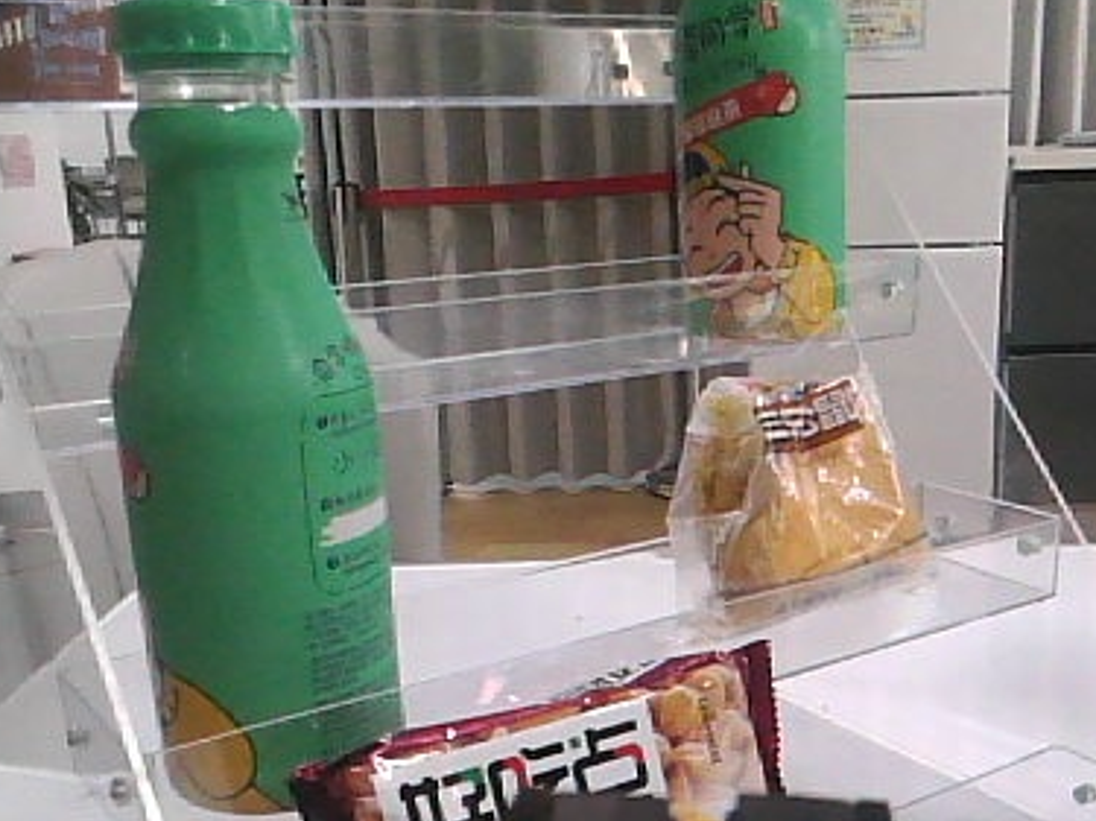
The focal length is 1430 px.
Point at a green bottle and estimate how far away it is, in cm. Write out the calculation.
Pixel: (249, 445)
Edges: (115, 416), (373, 383)
Size in the image = √((373 − 115)² + (416 − 383)²) = 260 px
Actual size ≈ 6.4 cm
Distance from the camera = focal length × actual size / size in the image = 1430 × 6.4 / 260 = 35.2 cm
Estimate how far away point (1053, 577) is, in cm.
55.0
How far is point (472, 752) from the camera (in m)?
0.36
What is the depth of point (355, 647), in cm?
38.5
